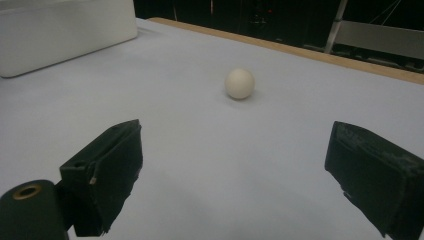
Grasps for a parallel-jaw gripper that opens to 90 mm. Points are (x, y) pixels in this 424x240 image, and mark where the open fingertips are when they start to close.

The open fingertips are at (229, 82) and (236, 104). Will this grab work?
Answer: Yes

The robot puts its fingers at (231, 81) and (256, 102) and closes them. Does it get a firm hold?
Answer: Yes

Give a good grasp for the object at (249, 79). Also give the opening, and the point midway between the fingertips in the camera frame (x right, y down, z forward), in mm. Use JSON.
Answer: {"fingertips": [[211, 87], [266, 98]], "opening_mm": 75, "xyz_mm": [35, -36, 291]}

